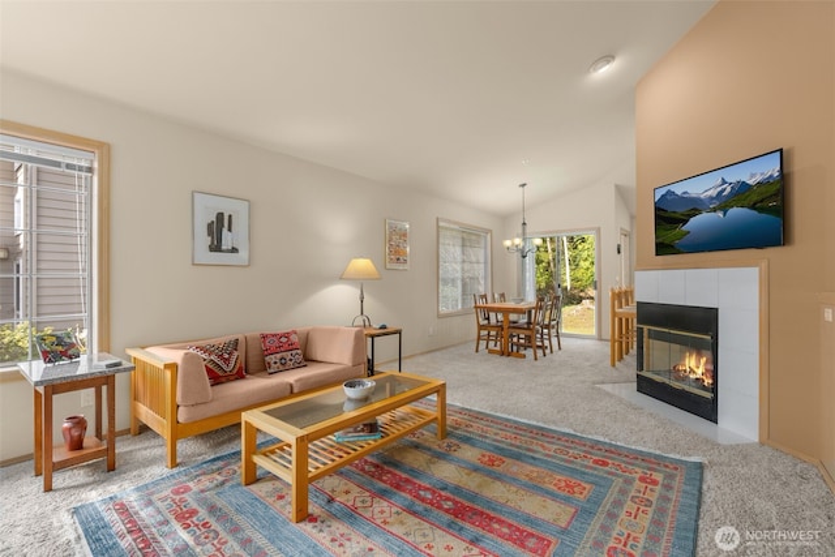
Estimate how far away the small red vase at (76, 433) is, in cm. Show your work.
Endpoints: (74, 415), (74, 451)
Actual size ≈ 21.0 cm
Apparent size = 451 − 415 = 36 px
Focal length ≈ 380 px
Depth = focal length × actual size / apparent size = 380 × 21.0 / 36 = 221.7 cm
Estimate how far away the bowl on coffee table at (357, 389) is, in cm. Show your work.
Endpoints: (343, 387), (376, 384)
Actual size ≈ 20.7 cm
Apparent size = √((376 − 343)² + (387 − 384)²) = 33 px
Depth = focal length × actual size / apparent size = 380 × 20.7 / 33 = 238.4 cm
